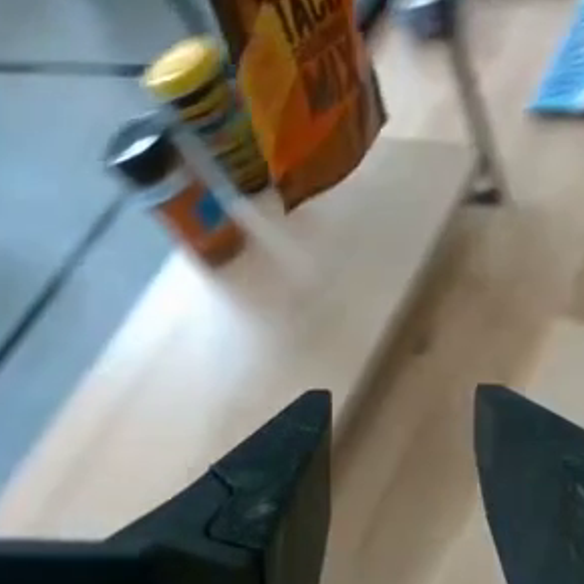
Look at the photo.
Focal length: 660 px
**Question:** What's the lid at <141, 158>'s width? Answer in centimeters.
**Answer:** 3.9 centimeters

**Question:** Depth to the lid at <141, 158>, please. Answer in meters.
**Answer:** 0.382 meters

